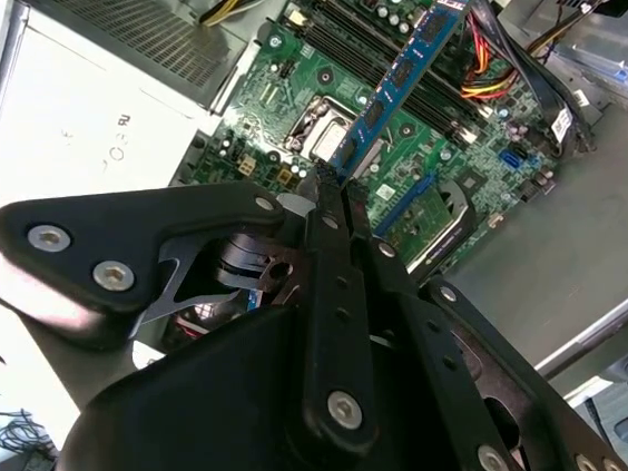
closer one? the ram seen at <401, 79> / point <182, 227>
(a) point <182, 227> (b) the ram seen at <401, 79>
a
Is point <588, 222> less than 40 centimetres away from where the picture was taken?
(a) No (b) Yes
b
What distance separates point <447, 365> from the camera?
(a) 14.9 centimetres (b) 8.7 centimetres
b
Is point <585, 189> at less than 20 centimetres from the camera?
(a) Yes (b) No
b
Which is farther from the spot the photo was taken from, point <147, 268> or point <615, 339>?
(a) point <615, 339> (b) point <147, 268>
a
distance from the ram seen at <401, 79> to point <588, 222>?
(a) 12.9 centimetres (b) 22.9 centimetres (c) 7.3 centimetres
b
